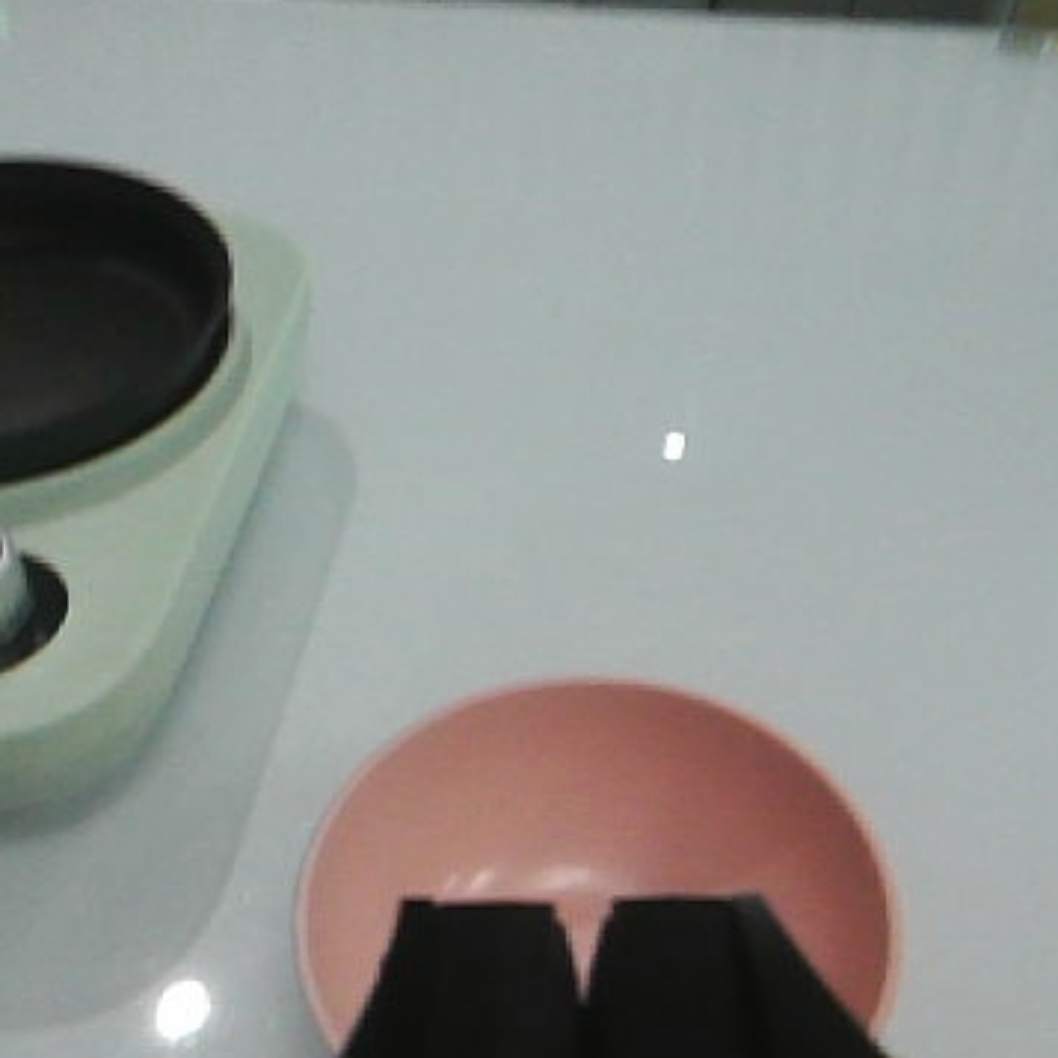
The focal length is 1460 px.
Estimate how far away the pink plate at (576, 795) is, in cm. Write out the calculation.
True size ≈ 13.4 cm
Edge pixels: (307, 870), (875, 848)
Size in pixels = sqrt((875 - 307)^2 + (870 - 848)^2) = 568 px
Distance = focal length * true size / size in pixels = 1460 * 13.4 / 568 = 34.4 cm
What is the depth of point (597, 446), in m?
0.549
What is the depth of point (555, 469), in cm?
53.8
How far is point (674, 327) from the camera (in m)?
0.611
